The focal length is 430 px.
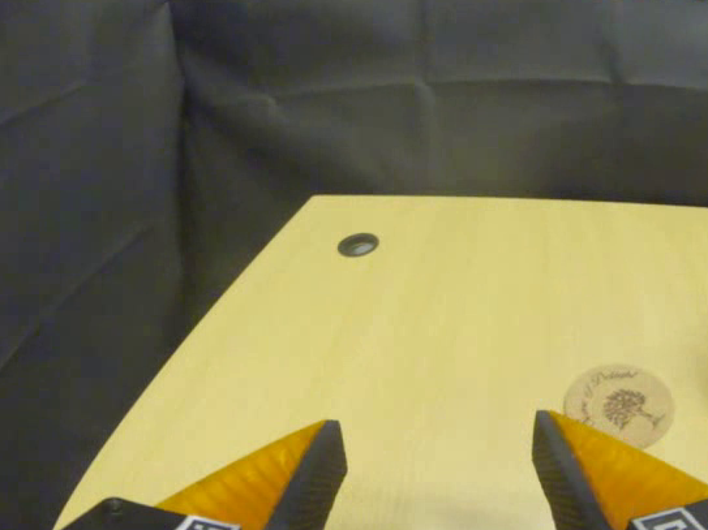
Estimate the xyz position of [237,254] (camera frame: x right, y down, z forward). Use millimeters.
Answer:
(-291, -27, 1013)

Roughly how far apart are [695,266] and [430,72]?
53.1cm

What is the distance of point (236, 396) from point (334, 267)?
23.6 cm

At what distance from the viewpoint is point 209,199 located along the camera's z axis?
966 millimetres

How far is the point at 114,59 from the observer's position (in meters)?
0.67

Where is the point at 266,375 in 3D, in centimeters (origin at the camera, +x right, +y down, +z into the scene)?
(-8.8, 12.2, 39.0)

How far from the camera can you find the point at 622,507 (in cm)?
6.9

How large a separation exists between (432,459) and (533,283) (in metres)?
0.27

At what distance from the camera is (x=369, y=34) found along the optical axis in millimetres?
619

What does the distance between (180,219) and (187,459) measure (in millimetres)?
777

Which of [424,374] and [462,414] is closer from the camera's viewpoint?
[462,414]

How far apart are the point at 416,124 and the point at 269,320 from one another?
44.9 centimetres

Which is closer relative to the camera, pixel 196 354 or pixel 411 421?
pixel 411 421

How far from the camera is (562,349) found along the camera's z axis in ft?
1.16

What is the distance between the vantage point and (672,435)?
0.24m

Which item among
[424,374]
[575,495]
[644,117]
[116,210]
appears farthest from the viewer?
[116,210]

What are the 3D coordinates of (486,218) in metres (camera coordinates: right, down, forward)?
(0.198, -0.080, 0.599)

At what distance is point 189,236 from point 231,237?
11.7 centimetres

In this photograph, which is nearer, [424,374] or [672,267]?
[424,374]

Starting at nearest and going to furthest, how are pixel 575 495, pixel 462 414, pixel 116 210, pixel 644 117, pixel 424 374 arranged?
pixel 575 495
pixel 462 414
pixel 424 374
pixel 644 117
pixel 116 210

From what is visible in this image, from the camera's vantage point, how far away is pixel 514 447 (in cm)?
27.8

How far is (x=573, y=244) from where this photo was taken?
50.2cm

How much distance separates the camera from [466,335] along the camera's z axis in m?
0.40
